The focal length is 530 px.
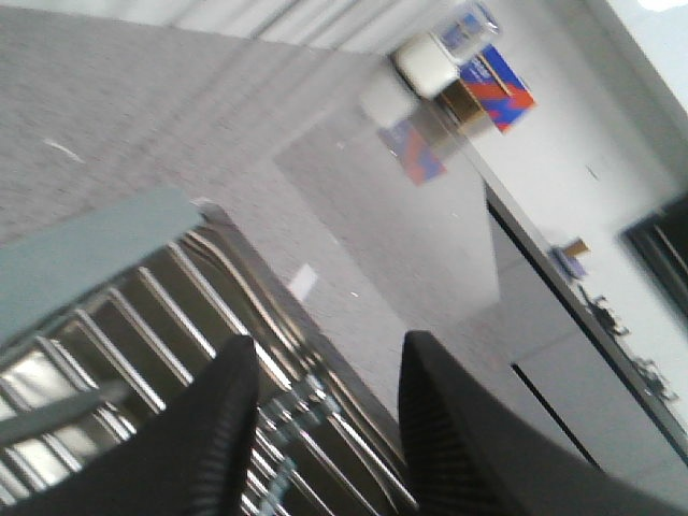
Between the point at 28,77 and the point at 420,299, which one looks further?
the point at 420,299

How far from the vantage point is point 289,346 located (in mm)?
413

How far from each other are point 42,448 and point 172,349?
0.10 metres

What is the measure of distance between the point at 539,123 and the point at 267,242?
86.43 inches

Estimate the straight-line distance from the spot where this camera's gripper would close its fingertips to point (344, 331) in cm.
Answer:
35.3

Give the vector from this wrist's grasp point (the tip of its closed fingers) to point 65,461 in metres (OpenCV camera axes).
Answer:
(-0.112, 0.064, 0.104)

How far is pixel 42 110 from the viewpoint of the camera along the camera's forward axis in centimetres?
32.7

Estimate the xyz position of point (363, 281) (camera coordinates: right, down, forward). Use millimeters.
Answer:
(36, 48, 568)

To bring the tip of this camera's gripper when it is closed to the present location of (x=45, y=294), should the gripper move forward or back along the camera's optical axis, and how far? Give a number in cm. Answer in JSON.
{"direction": "forward", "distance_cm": 13.6}

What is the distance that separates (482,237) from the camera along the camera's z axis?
128.1 cm

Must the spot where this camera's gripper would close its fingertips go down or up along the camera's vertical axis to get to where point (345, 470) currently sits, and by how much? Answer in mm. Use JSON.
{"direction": "down", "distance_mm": 142}

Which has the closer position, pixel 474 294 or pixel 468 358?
pixel 468 358

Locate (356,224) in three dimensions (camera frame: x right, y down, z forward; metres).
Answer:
(0.032, -0.015, 0.651)

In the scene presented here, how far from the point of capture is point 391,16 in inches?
48.80

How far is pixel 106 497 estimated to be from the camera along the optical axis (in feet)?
0.20

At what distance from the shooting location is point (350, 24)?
3.446ft

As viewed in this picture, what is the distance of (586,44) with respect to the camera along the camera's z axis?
2.22 meters

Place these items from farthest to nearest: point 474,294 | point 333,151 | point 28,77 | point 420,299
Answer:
point 474,294 > point 333,151 > point 420,299 > point 28,77

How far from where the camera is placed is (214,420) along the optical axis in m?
0.08

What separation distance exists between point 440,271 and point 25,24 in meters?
0.63

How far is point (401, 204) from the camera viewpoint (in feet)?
2.86

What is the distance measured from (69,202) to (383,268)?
0.40 metres

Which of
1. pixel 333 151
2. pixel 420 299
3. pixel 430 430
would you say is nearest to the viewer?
pixel 430 430

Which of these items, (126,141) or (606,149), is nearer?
(126,141)

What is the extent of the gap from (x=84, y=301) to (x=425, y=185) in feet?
2.98

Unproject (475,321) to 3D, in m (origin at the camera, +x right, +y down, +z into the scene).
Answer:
(0.221, 0.130, 0.808)

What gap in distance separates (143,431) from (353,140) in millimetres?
814
